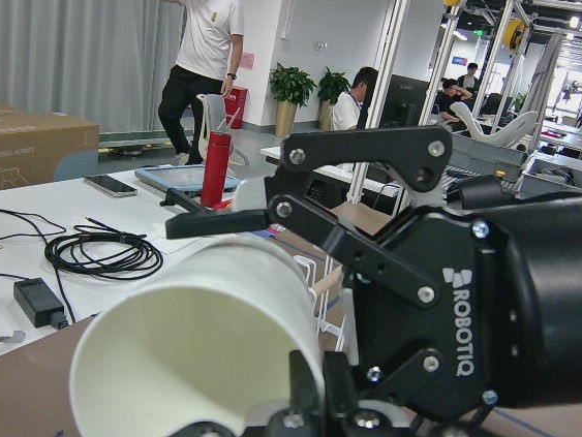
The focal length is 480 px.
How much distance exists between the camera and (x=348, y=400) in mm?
126

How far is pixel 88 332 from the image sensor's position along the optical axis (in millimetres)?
147

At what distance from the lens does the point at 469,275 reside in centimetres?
17.4

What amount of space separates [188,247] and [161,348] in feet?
3.208

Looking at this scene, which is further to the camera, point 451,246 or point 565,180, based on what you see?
point 565,180

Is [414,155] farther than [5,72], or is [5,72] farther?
[5,72]

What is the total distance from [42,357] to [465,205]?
1.859 ft

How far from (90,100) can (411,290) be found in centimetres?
434.1

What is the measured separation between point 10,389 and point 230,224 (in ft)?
1.658

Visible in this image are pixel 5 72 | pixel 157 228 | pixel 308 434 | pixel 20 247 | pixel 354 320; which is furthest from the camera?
pixel 5 72

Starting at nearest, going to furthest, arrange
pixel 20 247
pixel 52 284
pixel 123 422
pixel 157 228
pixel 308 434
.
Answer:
pixel 308 434, pixel 123 422, pixel 52 284, pixel 20 247, pixel 157 228

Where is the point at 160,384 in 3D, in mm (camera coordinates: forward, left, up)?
(177, 48, -61)

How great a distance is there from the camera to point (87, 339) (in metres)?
0.146

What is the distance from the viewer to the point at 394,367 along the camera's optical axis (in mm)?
178

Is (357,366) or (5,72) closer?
(357,366)

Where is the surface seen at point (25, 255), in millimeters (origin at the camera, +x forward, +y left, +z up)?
(962, 535, -75)

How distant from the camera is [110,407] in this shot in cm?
15.3

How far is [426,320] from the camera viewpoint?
0.579 ft

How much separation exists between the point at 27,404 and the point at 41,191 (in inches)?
35.32

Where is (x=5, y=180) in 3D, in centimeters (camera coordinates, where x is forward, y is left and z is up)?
(272.3, 163.1, 21.9)

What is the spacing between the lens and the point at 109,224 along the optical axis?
117.1cm

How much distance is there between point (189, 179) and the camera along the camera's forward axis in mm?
1532

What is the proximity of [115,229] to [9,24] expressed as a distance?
9.934ft
